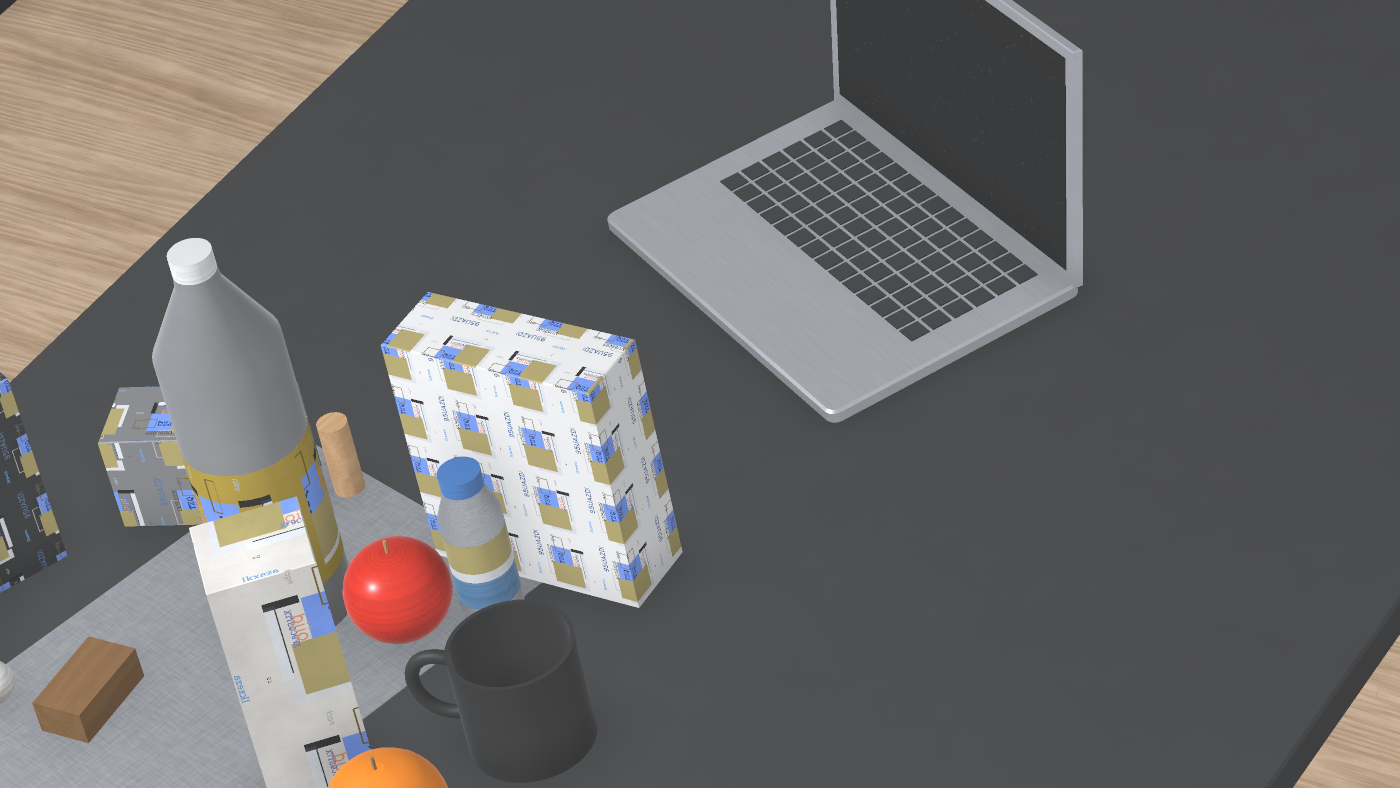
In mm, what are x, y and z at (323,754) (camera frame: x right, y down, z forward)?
(-246, 235, 2964)

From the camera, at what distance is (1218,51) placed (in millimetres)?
3490

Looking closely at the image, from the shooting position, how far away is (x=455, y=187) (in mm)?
3518

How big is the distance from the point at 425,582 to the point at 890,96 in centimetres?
59.5

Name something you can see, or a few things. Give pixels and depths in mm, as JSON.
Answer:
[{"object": "block", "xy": [88, 689], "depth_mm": 3090}, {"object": "cylinder", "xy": [340, 454], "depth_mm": 3220}]

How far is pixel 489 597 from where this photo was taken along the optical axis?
3.096 m

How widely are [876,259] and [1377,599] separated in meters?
0.527

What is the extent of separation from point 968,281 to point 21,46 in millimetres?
1953

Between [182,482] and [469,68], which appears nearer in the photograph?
[182,482]

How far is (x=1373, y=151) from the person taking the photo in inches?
132.28

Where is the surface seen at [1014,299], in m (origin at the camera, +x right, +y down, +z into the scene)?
(0.227, -0.068, 3.275)

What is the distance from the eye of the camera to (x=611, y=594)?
3.105 metres

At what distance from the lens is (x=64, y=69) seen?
4935 mm

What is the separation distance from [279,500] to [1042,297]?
0.589 m

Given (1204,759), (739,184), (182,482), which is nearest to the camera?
(1204,759)

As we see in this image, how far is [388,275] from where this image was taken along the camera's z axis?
3444 mm

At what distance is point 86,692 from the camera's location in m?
3.087

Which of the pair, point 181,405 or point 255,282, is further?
point 255,282
